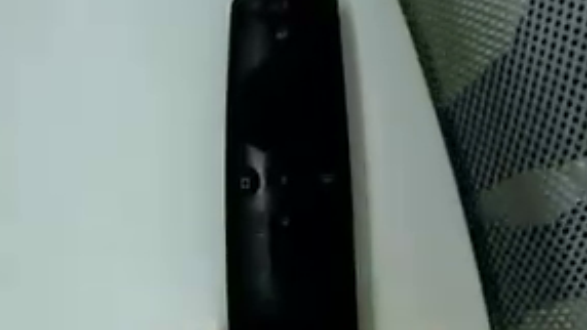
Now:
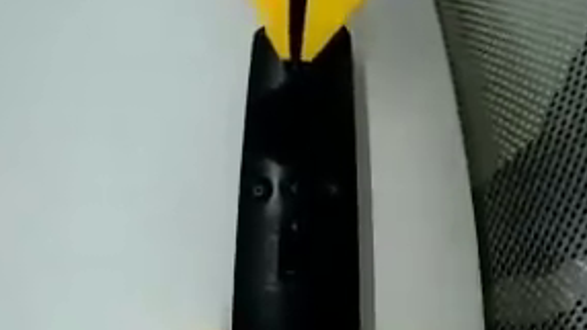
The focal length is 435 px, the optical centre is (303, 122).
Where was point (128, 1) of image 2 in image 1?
[61, 2]
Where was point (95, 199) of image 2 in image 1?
[79, 217]
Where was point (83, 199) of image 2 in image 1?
[68, 220]
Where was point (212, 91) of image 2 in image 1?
[166, 77]
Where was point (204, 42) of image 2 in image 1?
[146, 27]
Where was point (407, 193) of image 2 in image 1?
[385, 142]
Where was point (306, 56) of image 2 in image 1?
moved
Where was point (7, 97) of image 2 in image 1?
out of view
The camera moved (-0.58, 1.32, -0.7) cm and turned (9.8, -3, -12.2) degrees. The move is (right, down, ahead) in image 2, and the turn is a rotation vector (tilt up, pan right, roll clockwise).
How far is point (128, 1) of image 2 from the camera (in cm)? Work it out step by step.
Same point in image 1: (61, 2)
Lens distortion: too large to triangulate
Estimated depth ~ 19.4 cm
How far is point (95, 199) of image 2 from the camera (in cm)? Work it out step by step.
Same point in image 1: (79, 217)
Lens distortion: too large to triangulate
Estimated depth ~ 15.1 cm
